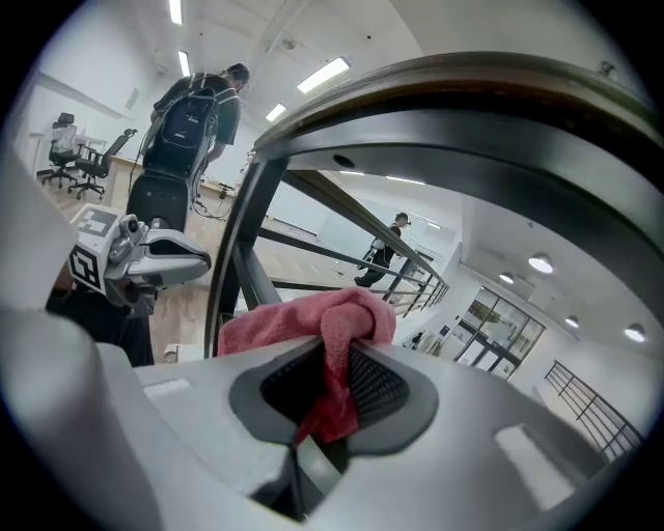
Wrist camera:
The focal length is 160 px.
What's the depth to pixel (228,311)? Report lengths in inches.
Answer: I'd estimate 12.2in.
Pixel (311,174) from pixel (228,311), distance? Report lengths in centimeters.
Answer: I'd say 42.2cm.
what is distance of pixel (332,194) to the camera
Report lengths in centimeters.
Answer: Its depth is about 49.4cm.
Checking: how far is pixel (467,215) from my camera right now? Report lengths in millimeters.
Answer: That's 2054mm.
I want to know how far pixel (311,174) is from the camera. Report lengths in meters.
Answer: I'd say 0.418m.
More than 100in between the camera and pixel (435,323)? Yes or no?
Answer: Yes
